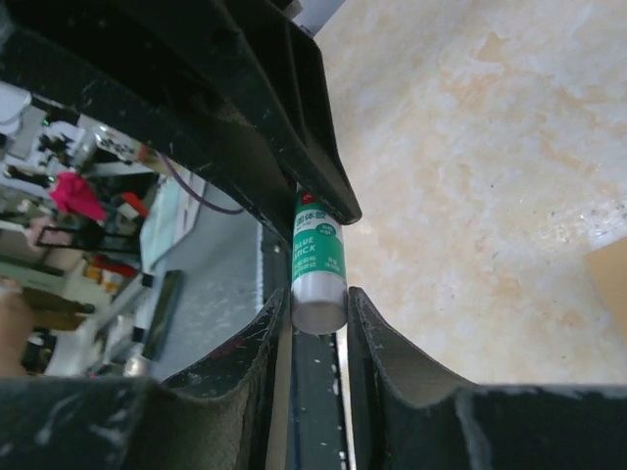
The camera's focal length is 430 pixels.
[INFO] depth to pixel (400, 195): 41.5 cm
[INFO] depth to pixel (1, 80): 12.0 cm
[INFO] depth to pixel (346, 252): 45.1 cm
[INFO] depth to pixel (372, 311): 11.5 cm
[INFO] depth to pixel (483, 329): 29.9 cm
[INFO] depth to pixel (21, 194): 325.1 cm
[INFO] pixel (30, 269) camera distance: 450.8 cm
